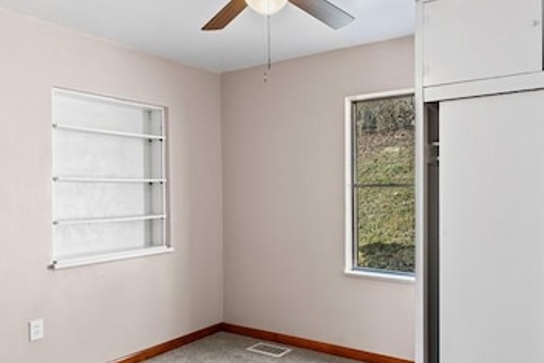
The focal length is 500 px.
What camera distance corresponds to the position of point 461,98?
2653mm

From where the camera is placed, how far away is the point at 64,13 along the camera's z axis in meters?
3.14

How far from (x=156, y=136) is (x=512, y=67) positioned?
8.88ft

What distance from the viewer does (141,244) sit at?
4.10 meters

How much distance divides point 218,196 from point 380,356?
2.00 m

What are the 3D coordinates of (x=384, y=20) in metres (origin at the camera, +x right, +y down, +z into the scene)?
(0.73, -1.03, 3.19)

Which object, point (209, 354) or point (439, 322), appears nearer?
point (439, 322)

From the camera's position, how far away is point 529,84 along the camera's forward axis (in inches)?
94.8

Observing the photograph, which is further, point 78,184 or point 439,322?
point 78,184

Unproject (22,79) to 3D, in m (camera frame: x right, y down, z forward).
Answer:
(-1.52, -0.62, 3.19)

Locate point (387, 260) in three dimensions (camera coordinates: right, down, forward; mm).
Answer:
(880, 600, 3687)

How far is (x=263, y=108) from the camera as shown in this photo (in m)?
4.29

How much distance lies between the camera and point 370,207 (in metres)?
3.78

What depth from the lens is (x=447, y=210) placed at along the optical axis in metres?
2.71

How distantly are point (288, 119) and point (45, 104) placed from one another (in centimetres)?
178

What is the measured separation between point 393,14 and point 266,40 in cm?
96

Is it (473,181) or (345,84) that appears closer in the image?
(473,181)

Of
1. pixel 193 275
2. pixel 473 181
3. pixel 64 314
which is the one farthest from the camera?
pixel 193 275

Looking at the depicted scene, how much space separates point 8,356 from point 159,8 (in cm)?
226

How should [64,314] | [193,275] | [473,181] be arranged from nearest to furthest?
1. [473,181]
2. [64,314]
3. [193,275]

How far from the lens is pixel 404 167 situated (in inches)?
143

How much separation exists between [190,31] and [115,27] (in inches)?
19.0

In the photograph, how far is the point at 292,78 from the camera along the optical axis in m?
4.10
